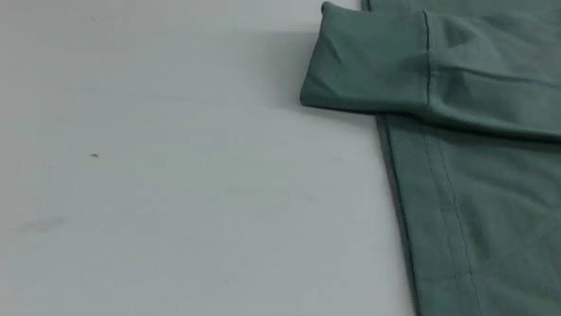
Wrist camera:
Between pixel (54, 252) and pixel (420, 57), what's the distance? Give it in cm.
21 cm.

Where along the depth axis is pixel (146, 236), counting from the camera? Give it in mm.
327 mm.

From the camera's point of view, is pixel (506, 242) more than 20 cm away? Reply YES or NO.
YES.

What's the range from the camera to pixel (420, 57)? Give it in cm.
43 cm.

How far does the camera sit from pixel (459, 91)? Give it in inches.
16 in.

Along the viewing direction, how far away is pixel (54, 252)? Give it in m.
0.31 m.

